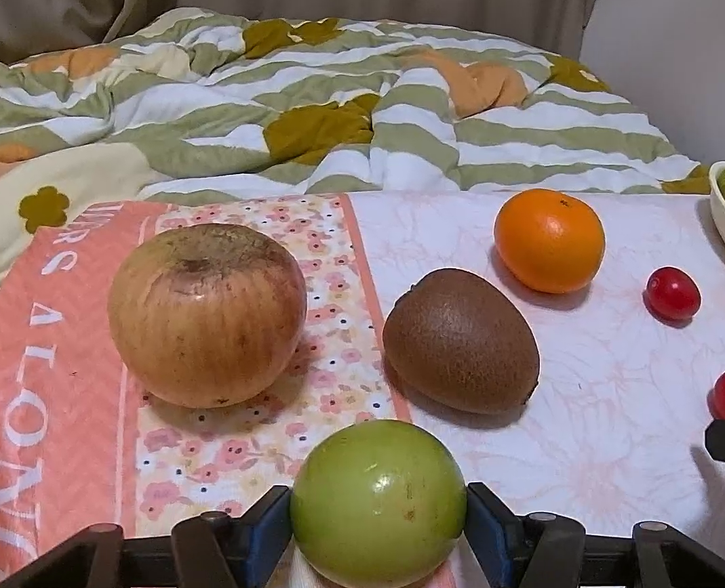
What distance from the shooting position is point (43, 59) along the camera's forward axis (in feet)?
2.455

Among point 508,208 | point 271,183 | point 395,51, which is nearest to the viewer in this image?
point 508,208

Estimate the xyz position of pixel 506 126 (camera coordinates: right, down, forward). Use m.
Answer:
(0.237, -0.291, 0.803)

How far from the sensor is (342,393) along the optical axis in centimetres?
20.1

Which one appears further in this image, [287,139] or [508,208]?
[287,139]

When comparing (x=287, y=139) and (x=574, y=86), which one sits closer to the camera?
(x=287, y=139)

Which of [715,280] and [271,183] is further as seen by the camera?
[271,183]

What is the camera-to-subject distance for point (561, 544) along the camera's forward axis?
3.37 inches

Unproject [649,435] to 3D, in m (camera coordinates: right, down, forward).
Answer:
(0.130, 0.060, 0.196)

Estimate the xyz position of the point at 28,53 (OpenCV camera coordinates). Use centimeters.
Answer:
(-81.0, -63.5, 94.8)

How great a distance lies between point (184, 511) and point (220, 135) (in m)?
0.607

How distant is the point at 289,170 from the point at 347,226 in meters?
0.392

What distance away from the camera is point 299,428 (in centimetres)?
18.8

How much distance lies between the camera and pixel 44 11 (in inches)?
35.10

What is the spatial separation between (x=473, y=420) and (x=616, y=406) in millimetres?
72

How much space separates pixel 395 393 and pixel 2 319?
190mm

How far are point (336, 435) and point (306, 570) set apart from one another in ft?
0.178

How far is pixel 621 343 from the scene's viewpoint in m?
0.234

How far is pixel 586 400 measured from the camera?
0.208 metres

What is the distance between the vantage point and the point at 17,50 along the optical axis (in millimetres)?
924

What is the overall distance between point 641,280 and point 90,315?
29.7 centimetres

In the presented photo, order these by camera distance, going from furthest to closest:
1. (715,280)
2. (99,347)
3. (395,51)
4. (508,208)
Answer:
(395,51), (715,280), (508,208), (99,347)

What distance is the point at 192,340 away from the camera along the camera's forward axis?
0.151 m
